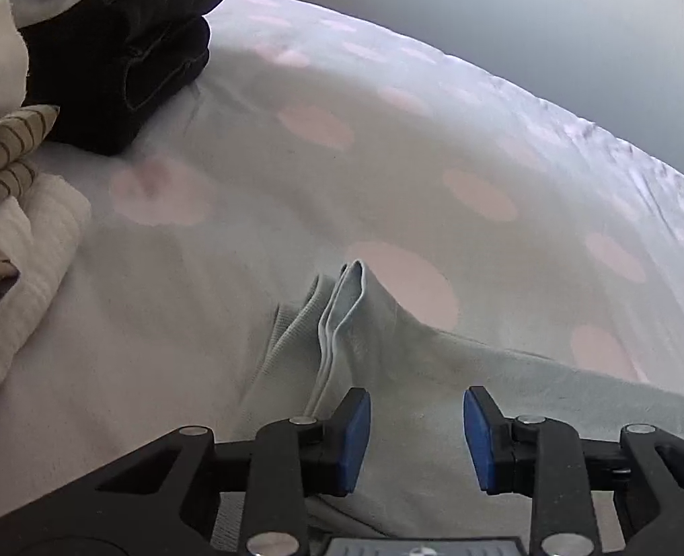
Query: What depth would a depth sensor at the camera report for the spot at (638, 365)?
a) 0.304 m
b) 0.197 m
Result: a
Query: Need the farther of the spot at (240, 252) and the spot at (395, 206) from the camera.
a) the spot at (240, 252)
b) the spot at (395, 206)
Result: b
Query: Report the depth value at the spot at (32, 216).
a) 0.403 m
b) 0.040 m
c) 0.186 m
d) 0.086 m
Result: c
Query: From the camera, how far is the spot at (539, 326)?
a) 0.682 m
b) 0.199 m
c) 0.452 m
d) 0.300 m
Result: d
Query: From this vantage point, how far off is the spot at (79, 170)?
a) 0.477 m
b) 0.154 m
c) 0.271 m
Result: c
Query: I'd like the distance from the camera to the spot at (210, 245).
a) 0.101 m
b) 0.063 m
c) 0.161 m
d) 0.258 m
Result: d
